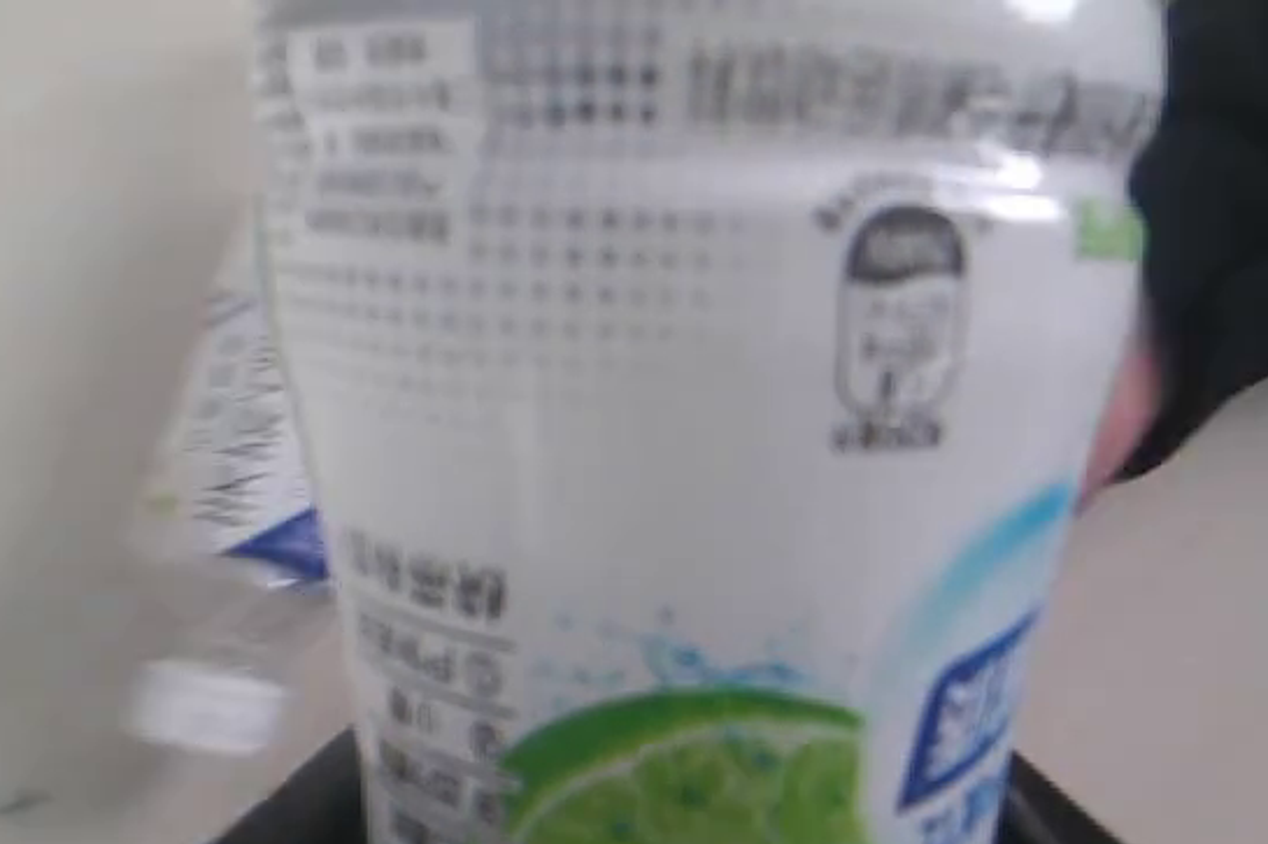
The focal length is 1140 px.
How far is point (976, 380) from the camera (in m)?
0.069
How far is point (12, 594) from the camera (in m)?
0.287
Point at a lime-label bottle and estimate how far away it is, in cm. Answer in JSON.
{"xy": [701, 466], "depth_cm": 6.7}
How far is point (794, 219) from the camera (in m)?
0.063
